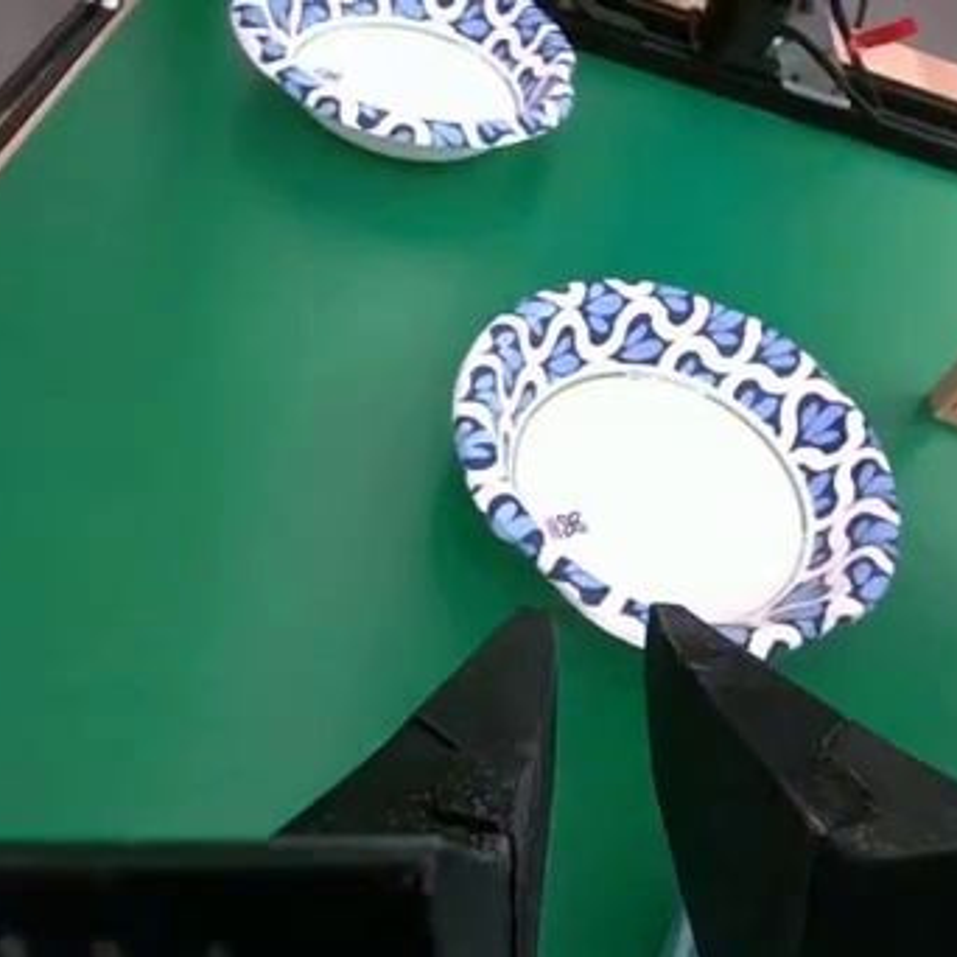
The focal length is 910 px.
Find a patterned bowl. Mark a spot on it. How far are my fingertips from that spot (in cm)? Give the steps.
Where the fingertips would meet: pixel (618, 658), depth ≈ 10.9 cm
Patterned bowl: pixel (678, 471), depth ≈ 39.7 cm
Ahead = object depth − fingertip depth = 39.7 − 10.9 = 28.8 cm
Right of the fingertips ≈ 5.4 cm
Down from the fingertips ≈ -3.3 cm
Total distance = √(ahead² + right² + down²) = √(28.8² + 5.4² + (-3.3)²) = 29.5 cm
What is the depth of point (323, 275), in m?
0.416
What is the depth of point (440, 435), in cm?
38.1
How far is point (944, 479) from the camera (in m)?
0.448
